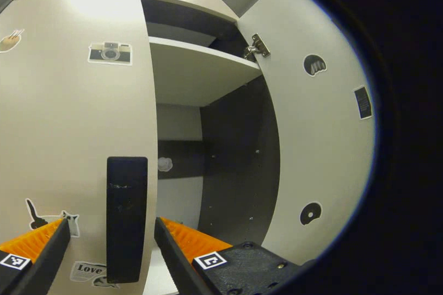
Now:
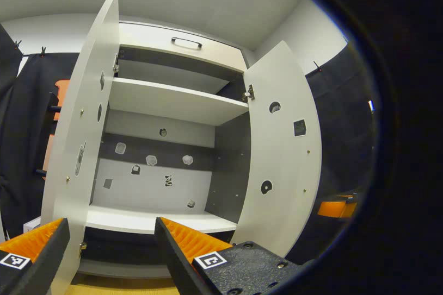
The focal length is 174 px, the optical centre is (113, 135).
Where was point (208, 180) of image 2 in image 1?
[199, 192]
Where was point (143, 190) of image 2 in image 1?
hidden
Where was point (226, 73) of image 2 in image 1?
[209, 23]
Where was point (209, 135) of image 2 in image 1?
[190, 121]
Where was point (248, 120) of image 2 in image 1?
[264, 91]
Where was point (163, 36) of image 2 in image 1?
out of view
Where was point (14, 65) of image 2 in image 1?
out of view
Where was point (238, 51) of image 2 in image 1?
out of view
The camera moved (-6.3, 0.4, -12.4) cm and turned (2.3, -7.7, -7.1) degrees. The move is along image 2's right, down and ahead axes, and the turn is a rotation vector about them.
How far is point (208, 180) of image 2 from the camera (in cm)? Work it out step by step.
Same point in image 1: (199, 192)
Lens distortion: too large to triangulate
Estimated depth ≈ 32.4 cm
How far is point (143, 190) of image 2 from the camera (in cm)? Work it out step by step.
Same point in image 1: hidden, so can't triangulate
Estimated depth ≈ 32.6 cm
